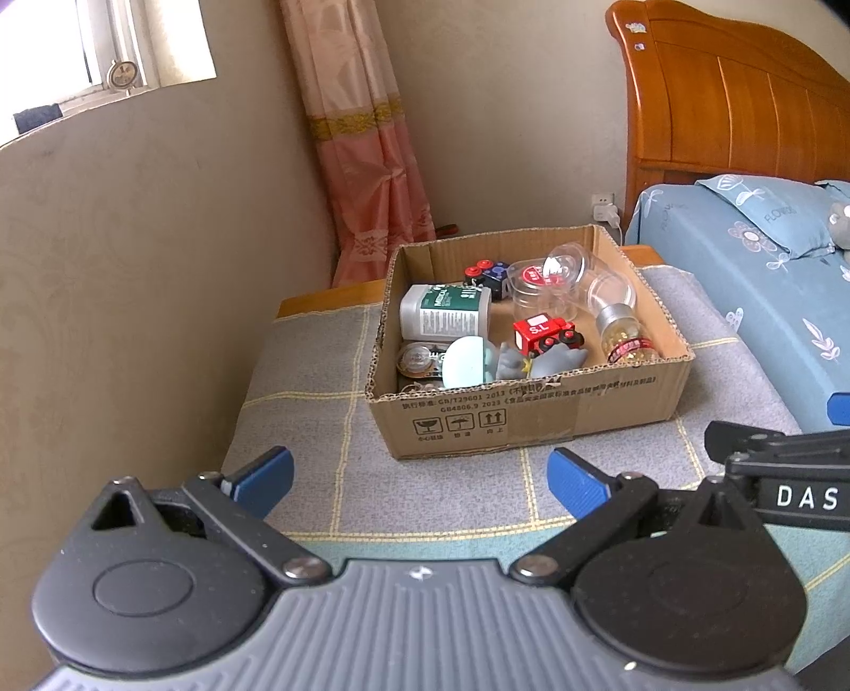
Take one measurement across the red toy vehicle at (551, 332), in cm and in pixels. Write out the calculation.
True size ≈ 5.6 cm
Endpoints: (515, 340), (575, 327)
Apparent size = √((575 - 515)² + (340 - 327)²) = 61 px
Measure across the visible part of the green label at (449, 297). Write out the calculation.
True size ≈ 5.5 cm
Endpoints: (422, 296), (480, 299)
Apparent size = √((480 - 422)² + (299 - 296)²) = 58 px
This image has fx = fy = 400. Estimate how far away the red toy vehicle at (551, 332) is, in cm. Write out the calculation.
Depth = focal length × true size / apparent size = 400 × 5.6 / 61 = 36.7 cm
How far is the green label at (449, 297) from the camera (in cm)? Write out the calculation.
Depth = focal length × true size / apparent size = 400 × 5.5 / 58 = 37.9 cm
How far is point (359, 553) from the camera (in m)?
0.268
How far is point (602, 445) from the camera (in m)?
0.296
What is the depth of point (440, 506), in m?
0.288
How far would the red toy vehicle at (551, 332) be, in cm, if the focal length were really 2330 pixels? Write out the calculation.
Depth = focal length × true size / apparent size = 2330 × 5.6 / 61 = 213.9 cm
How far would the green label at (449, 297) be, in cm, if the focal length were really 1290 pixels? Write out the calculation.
Depth = focal length × true size / apparent size = 1290 × 5.5 / 58 = 122.3 cm
